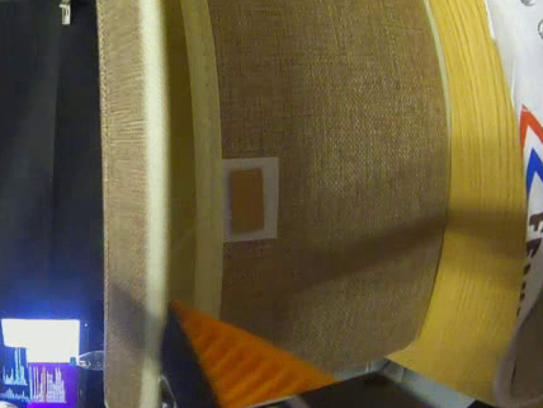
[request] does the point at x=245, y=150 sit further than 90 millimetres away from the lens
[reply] Yep.
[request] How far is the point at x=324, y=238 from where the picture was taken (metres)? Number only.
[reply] 0.195
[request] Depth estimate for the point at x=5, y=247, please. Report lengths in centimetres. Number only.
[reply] 94.6
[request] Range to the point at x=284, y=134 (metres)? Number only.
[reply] 0.178
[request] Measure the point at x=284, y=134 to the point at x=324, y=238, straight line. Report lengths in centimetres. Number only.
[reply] 5.7
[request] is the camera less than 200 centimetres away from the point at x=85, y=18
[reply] Yep.
